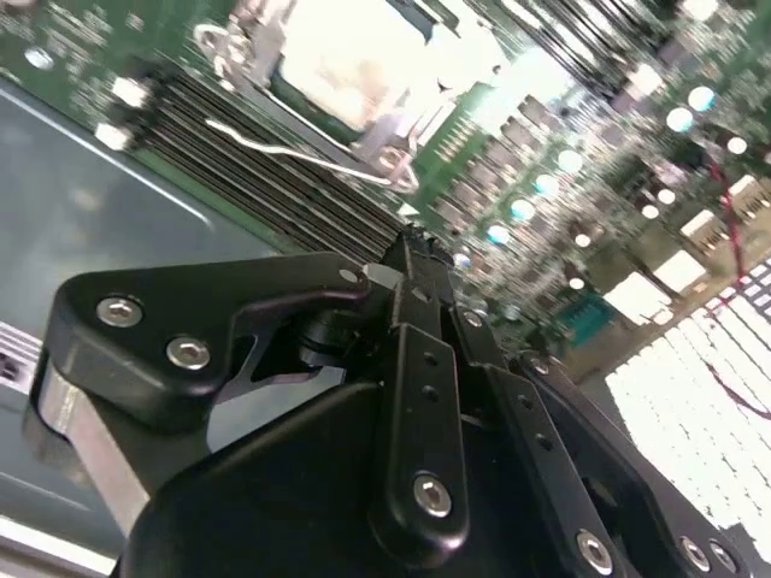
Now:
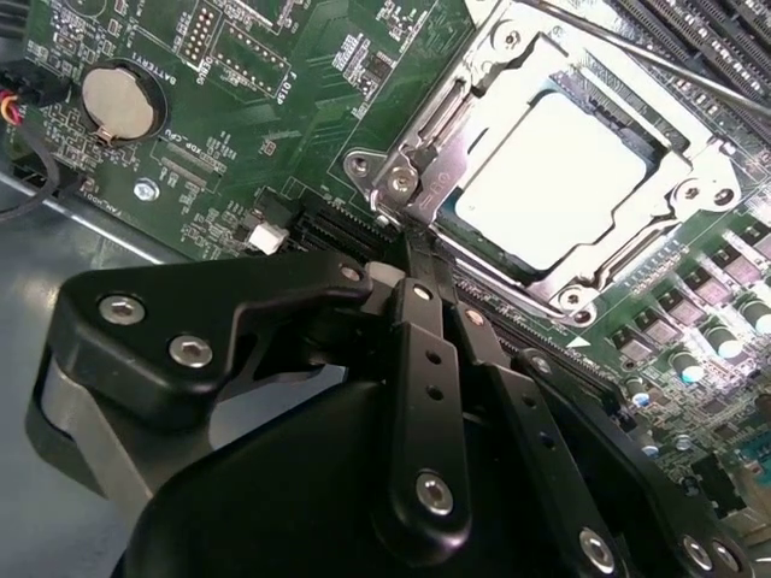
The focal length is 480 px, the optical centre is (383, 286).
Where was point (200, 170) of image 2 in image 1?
[82, 41]
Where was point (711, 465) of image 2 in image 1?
[539, 336]
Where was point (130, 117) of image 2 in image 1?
out of view
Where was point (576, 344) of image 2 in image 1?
[407, 212]
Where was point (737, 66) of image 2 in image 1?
out of view
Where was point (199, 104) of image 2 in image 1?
out of view
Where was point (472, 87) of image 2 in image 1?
out of view
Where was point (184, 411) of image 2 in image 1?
on the gripper
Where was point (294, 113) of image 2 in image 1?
out of view
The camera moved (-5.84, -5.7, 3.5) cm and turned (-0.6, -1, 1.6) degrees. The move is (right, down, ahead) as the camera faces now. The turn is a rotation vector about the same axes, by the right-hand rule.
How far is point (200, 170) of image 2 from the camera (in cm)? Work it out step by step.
Match in image 1: (82, 41)
Lens distortion: small
With the camera's turn undone = (82, 41) rotated by (0.6, 1, -1.6) degrees = (85, 46)
Disparity in y = 46 − 170 = -124 px
Pixels from centre = 46 − 286 = -240 px
Depth = (focal length × move down − pixels from centre × move ahead) ÷ disparity = (480 × (-5.7) − (-240) × 3.5) ÷ (-124) = (-2736 − (-840)) ÷ (-124) = -1896 ÷ (-124) = 15.3 cm
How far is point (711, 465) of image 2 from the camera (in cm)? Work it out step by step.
Match in image 1: (539, 336)
Lens distortion: small
With the camera's turn undone = (539, 336) rotated by (0.6, 1, -1.6) degrees = (549, 327)
Disparity in x = 549 − 711 = -162 px
Pixels from centre = 549 − 383 = 166 px
Depth = (focal length × move right − pixels from centre × move ahead) ÷ disparity = (480 × (-5.84) − 166 × 3.5) ÷ (-162) = (-2803.2 − 581) ÷ (-162) = -3384.2 ÷ (-162) = 20.9 cm
